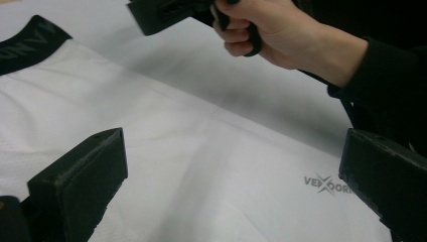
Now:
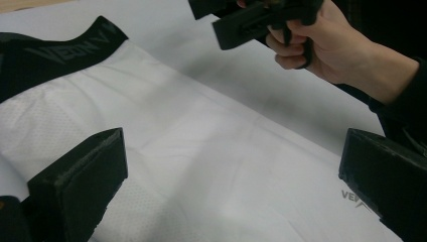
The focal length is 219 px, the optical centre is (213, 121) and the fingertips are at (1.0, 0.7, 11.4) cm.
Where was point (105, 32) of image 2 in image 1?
[42, 32]
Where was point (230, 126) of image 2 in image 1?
[184, 121]
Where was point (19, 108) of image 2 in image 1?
out of view
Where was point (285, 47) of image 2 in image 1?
[231, 34]
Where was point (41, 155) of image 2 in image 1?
out of view
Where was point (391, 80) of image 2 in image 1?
[342, 62]
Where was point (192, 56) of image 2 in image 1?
[143, 52]
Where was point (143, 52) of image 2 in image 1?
[89, 52]
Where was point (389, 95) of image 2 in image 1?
[343, 78]
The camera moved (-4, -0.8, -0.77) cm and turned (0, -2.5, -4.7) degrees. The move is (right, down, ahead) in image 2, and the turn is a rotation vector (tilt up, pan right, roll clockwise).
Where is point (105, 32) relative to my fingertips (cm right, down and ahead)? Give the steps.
Same point in image 1: (42, 32)
Lens distortion: small
With the camera's turn undone = (42, 32) rotated by (0, 2.5, 4.7) degrees = (64, 22)
Shift in x = 64 − 105 = -41 px
Pixels from centre = 64 − 213 = -149 px
Depth = (focal length × move right − pixels from centre × move ahead) / shift = (219 × (-4) − (-149) × (-0.77)) / (-41) = (-876 − 114.73) / (-41) = -990.73 / (-41) = 24.2 cm
Right of the camera ≈ -12.1 cm
Down from the camera ≈ -9.8 cm
Offset = (right, down, depth) − fingertips = (-12.1, -9.8, 24.2) − (1.0, 0.7, 11.4) = (-13.1, -10.5, 12.8) cm
Between the fingers? no
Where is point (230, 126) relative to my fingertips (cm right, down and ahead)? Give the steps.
Same point in image 1: (184, 121)
Lens distortion: small
With the camera's turn undone = (184, 121) rotated by (0, 2.5, 4.7) degrees = (194, 119)
Shift in x = 194 − 230 = -36 px
Pixels from centre = 194 − 213 = -19 px
Depth = (focal length × move right − pixels from centre × move ahead) / shift = (219 × (-4) − (-19) × (-0.77)) / (-36) = (-876 − 14.63) / (-36) = -890.63 / (-36) = 24.7 cm
Right of the camera = (x − centre x) × depth / focal length = (230 − 213) × 24.7 / 219 = 1.9 cm
Down from the camera = (y − centre y) × depth / focal length = (126 − 121) × 24.7 / 219 = 0.6 cm
Offset = (right, down, depth) − fingertips = (1.9, 0.6, 24.7) − (1.0, 0.7, 11.4) = (0.9, -0.1, 13.3) cm
Between the fingers? no
